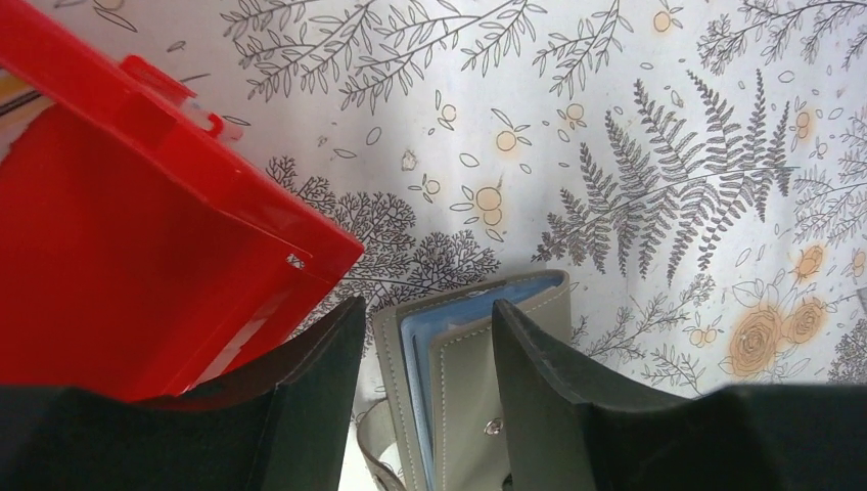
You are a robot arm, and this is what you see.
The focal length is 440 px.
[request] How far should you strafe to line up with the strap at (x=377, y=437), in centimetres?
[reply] left by 2.3
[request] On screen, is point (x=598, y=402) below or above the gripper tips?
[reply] below
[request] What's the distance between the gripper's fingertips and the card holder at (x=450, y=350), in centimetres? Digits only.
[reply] 1.8
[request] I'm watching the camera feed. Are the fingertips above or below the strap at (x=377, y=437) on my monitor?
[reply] above
